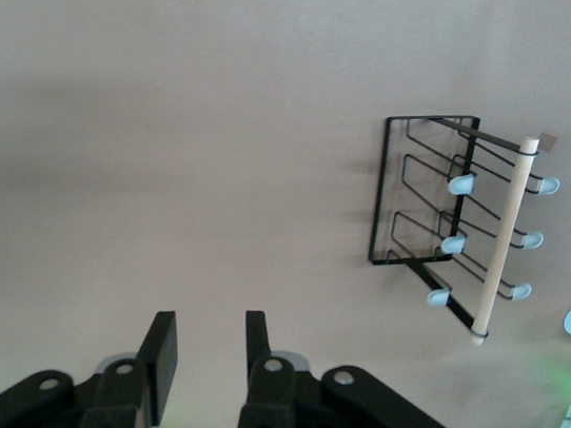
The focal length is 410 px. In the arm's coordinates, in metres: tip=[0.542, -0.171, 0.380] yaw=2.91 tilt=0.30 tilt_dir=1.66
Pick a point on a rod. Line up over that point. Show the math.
Rod: pixel (527, 149)
Where the gripper would land: (199, 119)
Gap right in the image ≈ 0.309 m
Gap up in the image ≈ 0.001 m
Image right, in the arm's axes = (cos(yaw), sin(yaw)) = (cos(2.91), sin(2.91)) = (-0.973, 0.230)
Image up, in the arm's axes = (-sin(yaw), cos(yaw)) = (-0.230, -0.973)
Move = gap right × image right + gap up × image up = 0.309 × (-0.973, 0.230) + 0.001 × (-0.230, -0.973) = (-0.301, 0.070) m
New position = tip + move = (0.542, -0.171) + (-0.301, 0.070) = (0.241, -0.101) m
Distance to move = √((-0.301)² + 0.070²) = 0.309 m
Lined up already (within 0.02 m)? 0.309 ≥ 0.02, so no
